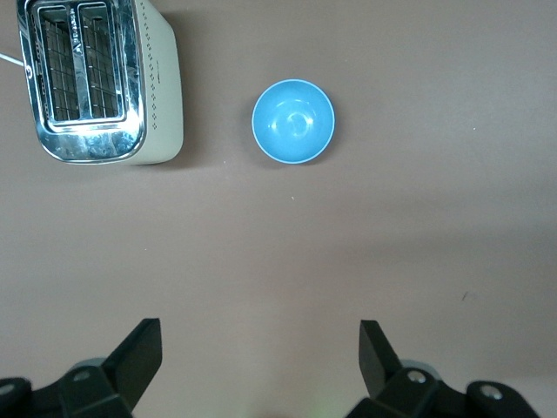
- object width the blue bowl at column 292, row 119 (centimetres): 14
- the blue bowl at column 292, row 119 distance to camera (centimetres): 58
